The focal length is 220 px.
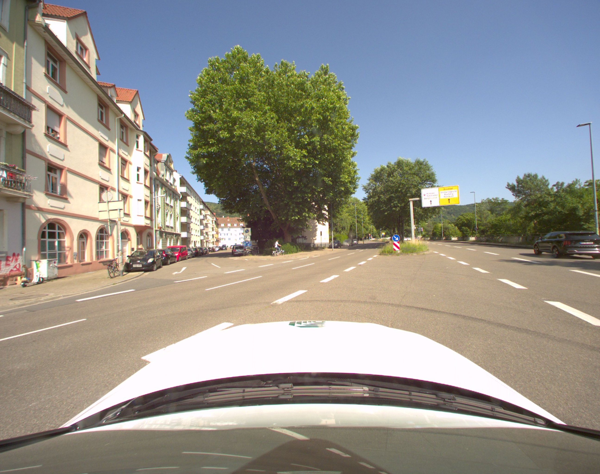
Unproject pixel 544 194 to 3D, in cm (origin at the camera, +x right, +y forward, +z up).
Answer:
(2763, 2584, 470)

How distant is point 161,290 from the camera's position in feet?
26.6

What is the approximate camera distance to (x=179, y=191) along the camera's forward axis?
4100 centimetres

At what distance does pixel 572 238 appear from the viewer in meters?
13.2

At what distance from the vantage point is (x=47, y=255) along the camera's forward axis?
12827mm

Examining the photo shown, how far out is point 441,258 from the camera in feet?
49.7

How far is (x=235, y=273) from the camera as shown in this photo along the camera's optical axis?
11990 mm

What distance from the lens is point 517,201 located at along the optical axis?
112 feet

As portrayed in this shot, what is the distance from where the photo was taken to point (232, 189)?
28.4 metres

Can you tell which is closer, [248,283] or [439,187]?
[248,283]

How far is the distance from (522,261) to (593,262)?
286cm

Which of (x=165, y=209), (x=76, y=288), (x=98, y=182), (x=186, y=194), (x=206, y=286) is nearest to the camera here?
(x=206, y=286)

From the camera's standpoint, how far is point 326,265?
43.7ft

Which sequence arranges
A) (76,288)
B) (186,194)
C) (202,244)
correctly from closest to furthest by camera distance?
(76,288), (186,194), (202,244)

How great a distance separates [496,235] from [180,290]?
5049 centimetres

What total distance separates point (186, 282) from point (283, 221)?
1874 cm

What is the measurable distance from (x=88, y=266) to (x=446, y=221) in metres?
81.8

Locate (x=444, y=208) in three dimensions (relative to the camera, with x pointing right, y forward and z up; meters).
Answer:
(20.11, 32.16, 3.83)

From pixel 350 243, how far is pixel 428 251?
1112 inches

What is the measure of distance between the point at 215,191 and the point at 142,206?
28.1 feet

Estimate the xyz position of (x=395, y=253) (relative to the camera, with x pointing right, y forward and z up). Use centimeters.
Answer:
(762, 1875, -149)

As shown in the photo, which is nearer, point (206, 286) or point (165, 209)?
point (206, 286)

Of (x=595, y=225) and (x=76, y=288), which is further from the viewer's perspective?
(x=595, y=225)
